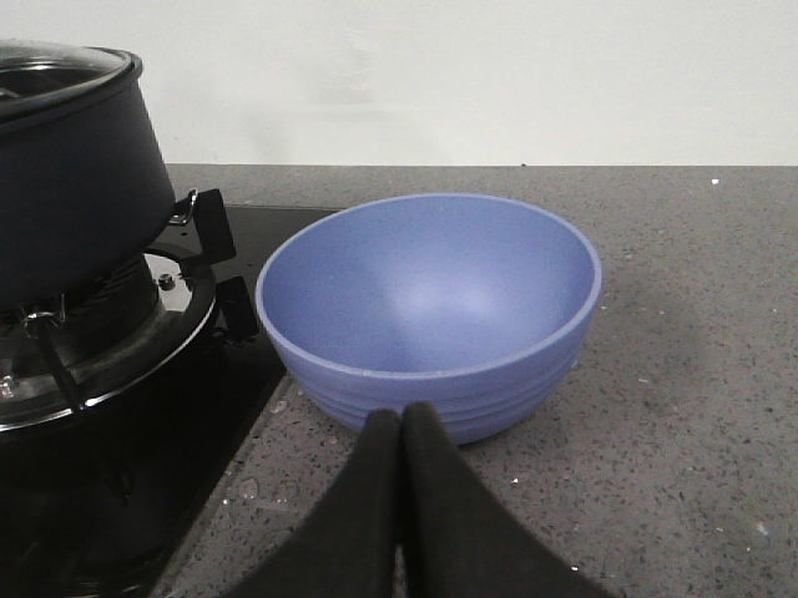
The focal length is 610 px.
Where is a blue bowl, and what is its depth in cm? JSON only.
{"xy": [447, 299], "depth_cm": 33.2}
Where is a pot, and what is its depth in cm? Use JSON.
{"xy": [87, 202], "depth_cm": 28.2}
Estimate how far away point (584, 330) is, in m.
0.23
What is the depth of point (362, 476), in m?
0.09
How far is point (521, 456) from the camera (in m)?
0.26
